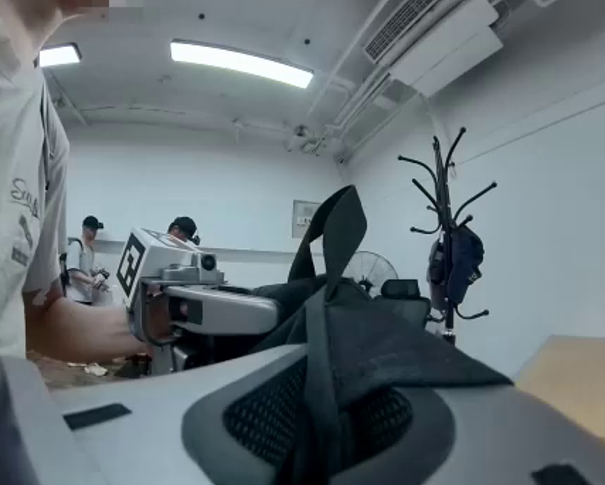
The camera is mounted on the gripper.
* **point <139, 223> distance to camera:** 2.33 m
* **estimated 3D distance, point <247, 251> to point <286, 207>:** 0.81 m
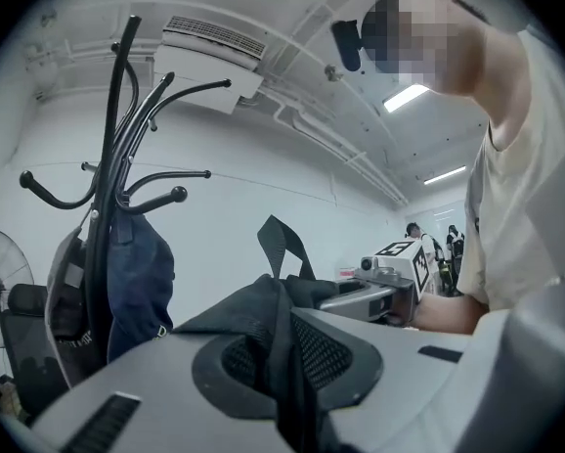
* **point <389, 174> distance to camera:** 3.54 m
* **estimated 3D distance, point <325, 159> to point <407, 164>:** 3.13 m
